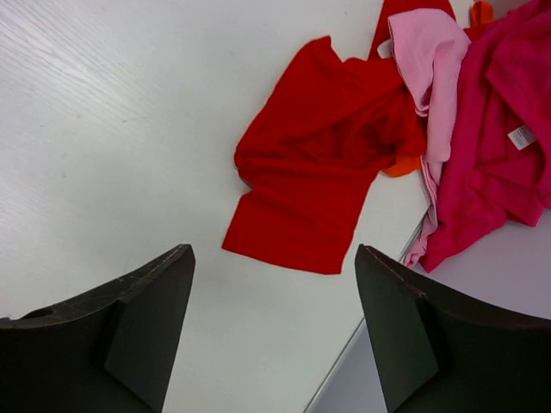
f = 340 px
[INFO] the spot at pixel [123, 42] distance from viewpoint (mm): 288
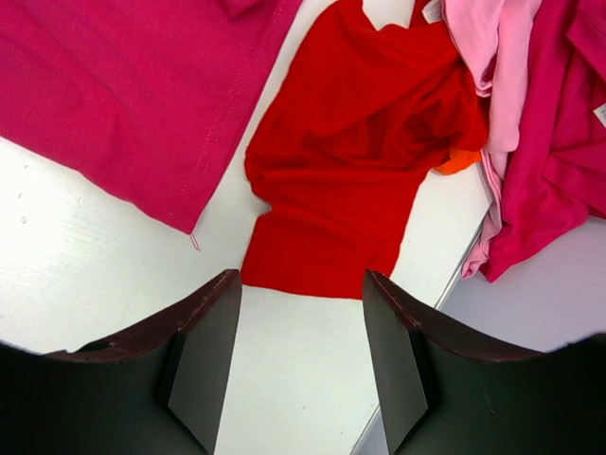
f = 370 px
[INFO] the spot at pixel [229, 108] distance from viewpoint (mm): 282
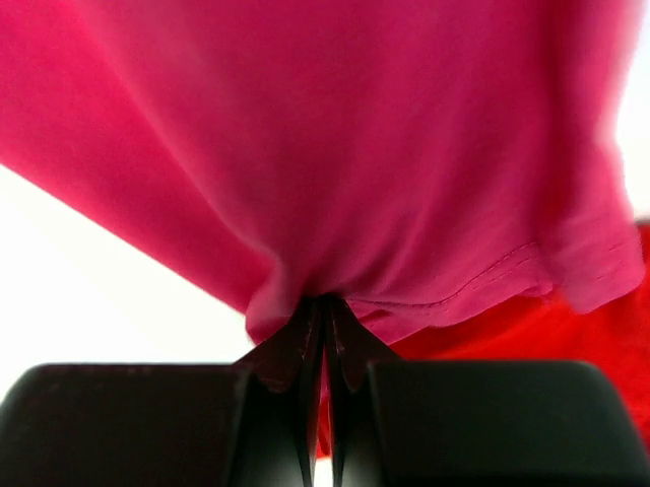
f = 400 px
[INFO] the spot at pixel [370, 320] distance from viewpoint (mm): 142
